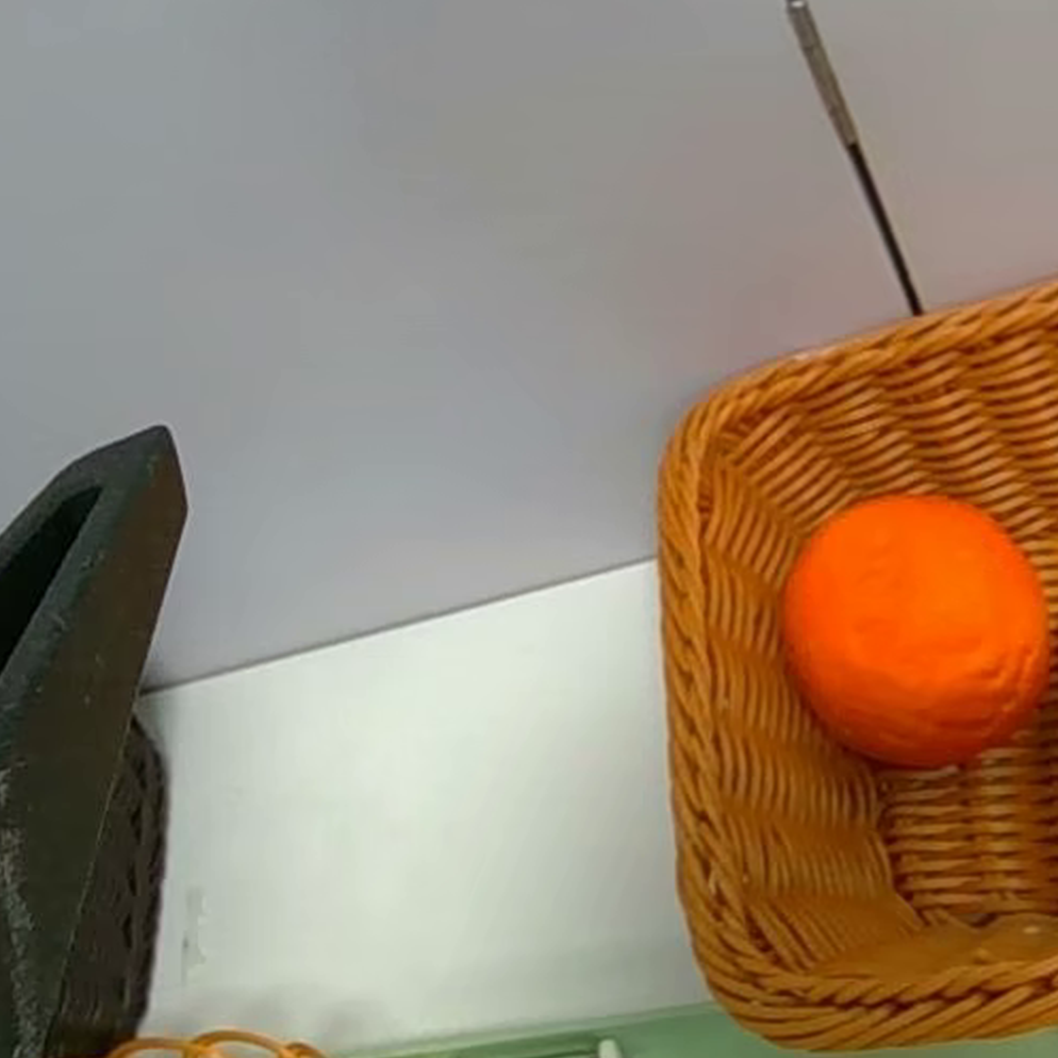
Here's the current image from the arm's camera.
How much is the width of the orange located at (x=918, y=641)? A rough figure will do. It's about 7 cm across.
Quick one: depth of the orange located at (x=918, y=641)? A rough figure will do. Depth: 36 cm.
